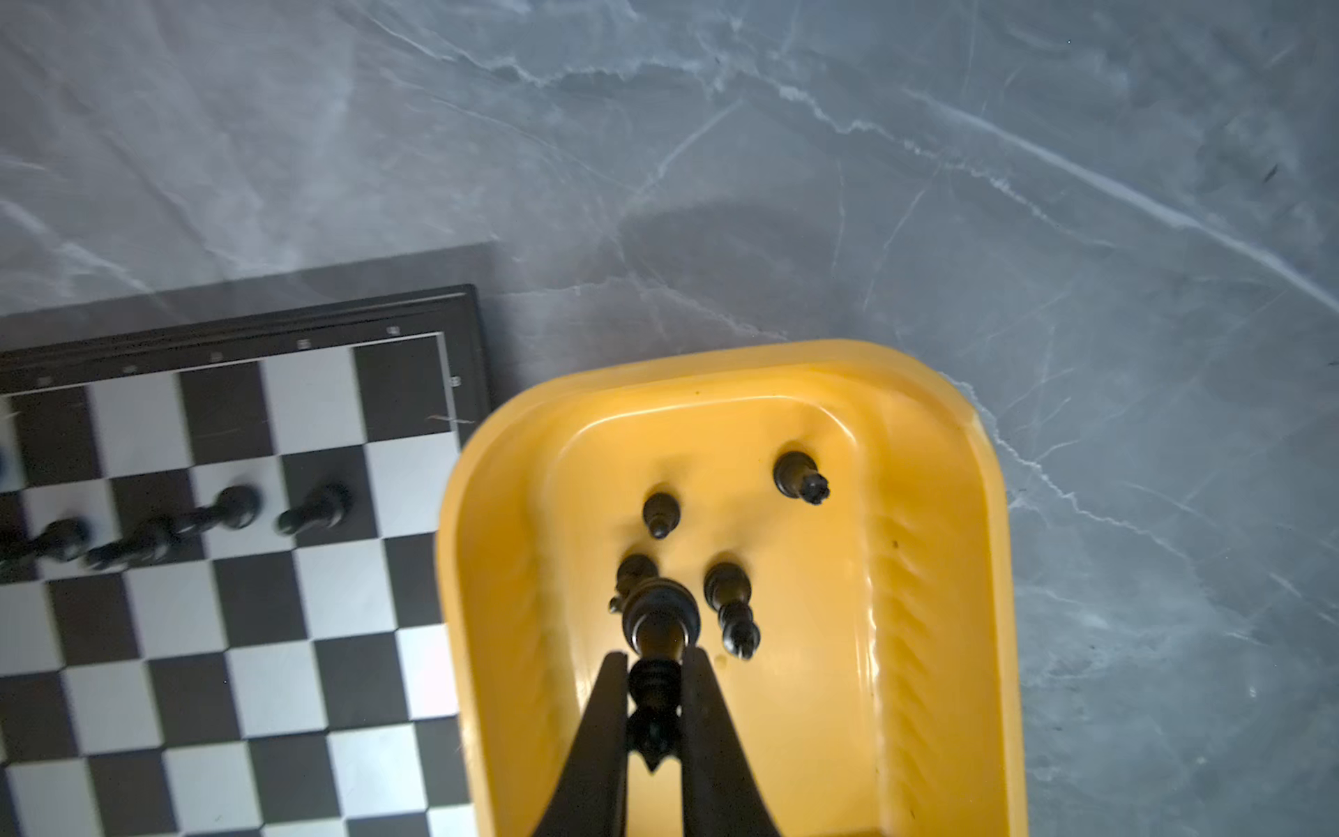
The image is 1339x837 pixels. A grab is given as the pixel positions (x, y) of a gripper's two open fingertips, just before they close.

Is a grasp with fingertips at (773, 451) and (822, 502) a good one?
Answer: Yes

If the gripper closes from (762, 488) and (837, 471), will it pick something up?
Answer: Yes

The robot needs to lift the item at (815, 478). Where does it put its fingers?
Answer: [[796, 437], [796, 520]]

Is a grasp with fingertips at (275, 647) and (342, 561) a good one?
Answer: No

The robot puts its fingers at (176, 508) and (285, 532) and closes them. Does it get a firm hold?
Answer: Yes

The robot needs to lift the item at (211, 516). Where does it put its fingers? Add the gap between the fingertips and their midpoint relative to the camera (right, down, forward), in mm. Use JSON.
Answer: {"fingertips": [[199, 534], [260, 482]], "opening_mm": 32, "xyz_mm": [-163, 37, 180]}

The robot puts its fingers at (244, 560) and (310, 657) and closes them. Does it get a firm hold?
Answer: No

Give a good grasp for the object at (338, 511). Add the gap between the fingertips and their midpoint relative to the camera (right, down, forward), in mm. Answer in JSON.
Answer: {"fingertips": [[270, 545], [377, 472]], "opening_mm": 51, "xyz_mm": [-126, 37, 179]}

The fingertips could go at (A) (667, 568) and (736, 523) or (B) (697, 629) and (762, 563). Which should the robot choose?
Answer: B

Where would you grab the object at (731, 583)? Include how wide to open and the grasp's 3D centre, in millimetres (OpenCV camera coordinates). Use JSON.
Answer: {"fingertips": [[694, 617], [765, 576]], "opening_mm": 32, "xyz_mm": [30, 72, 188]}

